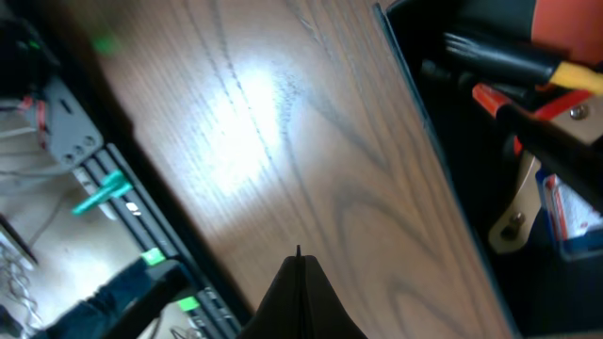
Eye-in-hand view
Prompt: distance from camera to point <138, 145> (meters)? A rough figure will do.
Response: Approximately 0.30 m.

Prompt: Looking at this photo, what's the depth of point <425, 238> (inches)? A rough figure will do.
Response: Approximately 10 in.

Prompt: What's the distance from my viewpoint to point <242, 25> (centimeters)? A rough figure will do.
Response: Approximately 23 cm.

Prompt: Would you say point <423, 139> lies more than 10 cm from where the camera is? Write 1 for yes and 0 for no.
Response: 1

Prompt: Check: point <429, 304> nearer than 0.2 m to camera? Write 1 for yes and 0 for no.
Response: 0

